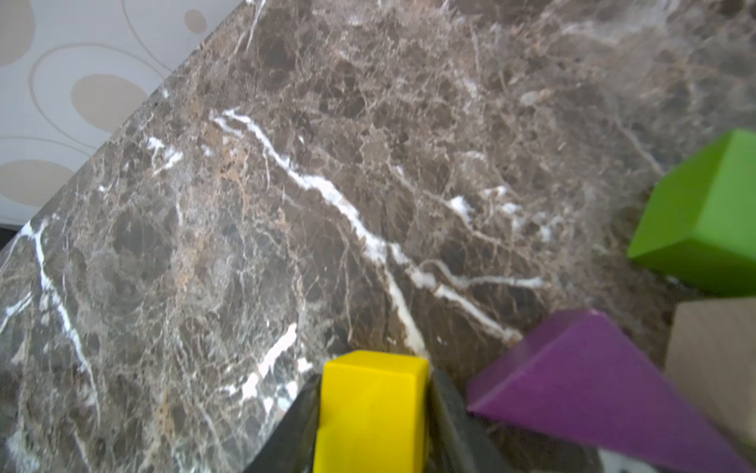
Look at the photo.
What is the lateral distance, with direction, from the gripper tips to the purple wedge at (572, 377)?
1.9 in right
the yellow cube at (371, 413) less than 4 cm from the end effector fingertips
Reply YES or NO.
YES
